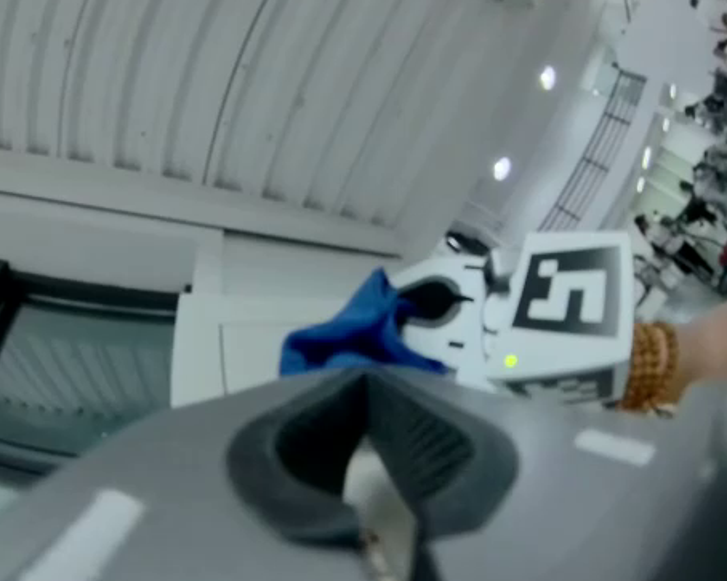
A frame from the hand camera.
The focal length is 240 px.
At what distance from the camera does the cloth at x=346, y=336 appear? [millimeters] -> Somewhere near 162 mm.
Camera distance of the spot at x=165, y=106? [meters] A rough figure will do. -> Looks like 0.64 m.
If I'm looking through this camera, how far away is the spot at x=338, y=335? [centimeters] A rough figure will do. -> It's about 16 cm away.
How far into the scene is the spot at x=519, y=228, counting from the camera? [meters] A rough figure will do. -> Roughly 6.15 m.
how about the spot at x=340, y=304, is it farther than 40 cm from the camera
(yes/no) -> no
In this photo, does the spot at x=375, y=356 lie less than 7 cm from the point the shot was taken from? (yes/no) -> no
